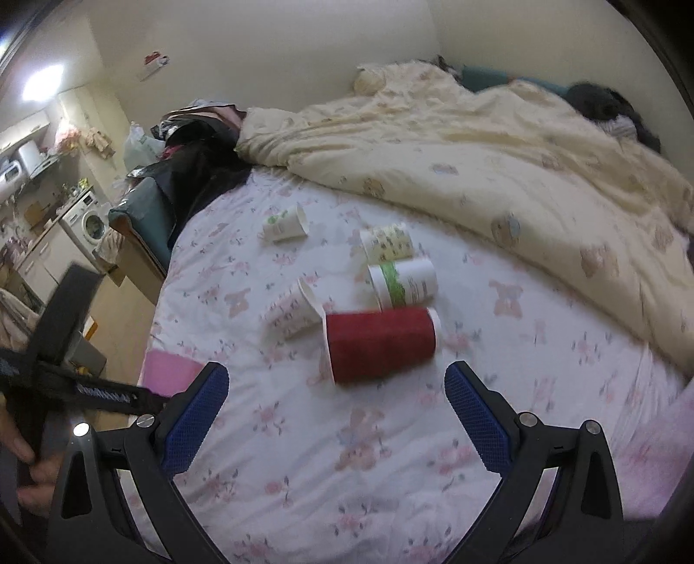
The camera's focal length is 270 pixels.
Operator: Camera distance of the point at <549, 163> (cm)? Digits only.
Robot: 37.8
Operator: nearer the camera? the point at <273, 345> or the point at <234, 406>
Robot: point at <234, 406>
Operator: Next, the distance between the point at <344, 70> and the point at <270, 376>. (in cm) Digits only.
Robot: 158.5
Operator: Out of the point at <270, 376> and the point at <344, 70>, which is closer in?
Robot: point at <270, 376>
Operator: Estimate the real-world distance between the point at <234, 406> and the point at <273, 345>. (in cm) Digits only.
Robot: 10.5
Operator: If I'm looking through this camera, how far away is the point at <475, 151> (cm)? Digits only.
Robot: 48.2
